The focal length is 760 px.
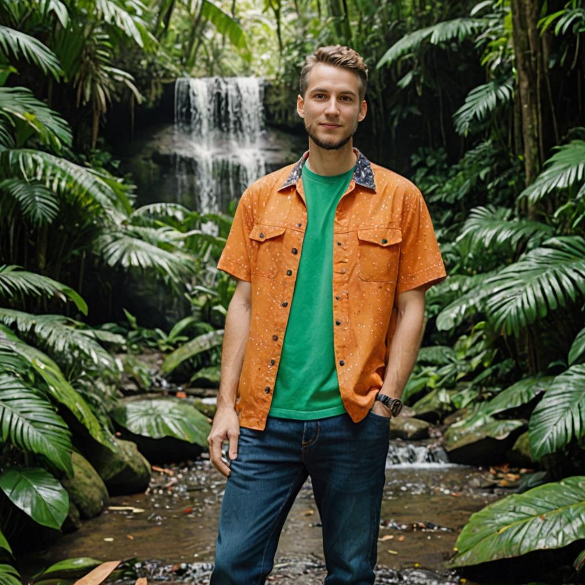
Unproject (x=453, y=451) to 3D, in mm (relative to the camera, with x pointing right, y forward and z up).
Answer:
(1385, 6520, -1360)

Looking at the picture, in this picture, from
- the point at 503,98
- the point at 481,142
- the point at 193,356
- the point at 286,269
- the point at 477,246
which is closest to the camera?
the point at 286,269

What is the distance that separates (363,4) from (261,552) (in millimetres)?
9607

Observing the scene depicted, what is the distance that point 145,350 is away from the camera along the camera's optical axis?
33.1ft

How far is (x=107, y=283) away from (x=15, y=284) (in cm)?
506

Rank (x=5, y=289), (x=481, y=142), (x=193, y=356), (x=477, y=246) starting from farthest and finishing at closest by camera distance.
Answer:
(x=481, y=142) > (x=193, y=356) > (x=477, y=246) > (x=5, y=289)

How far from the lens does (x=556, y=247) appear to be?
517 centimetres

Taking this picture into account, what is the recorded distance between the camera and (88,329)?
6145mm

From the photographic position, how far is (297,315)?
2.18m

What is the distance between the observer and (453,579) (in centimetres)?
386

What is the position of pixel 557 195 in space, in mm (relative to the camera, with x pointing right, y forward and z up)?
(1947, 5574, 710)

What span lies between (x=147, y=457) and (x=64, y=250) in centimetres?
194

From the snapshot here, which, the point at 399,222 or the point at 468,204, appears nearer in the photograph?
the point at 399,222

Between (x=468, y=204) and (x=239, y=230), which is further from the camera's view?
(x=468, y=204)

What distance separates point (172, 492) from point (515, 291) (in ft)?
9.85

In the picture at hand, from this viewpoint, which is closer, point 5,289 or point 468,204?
point 5,289

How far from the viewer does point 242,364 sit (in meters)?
2.27

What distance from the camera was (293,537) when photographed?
4.64 m

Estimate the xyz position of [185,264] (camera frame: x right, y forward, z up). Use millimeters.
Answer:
(-998, 7117, 265)

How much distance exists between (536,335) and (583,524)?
229cm

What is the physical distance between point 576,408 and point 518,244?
2.28 metres

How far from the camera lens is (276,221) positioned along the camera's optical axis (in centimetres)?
225

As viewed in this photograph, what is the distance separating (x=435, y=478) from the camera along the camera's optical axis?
6.13 metres
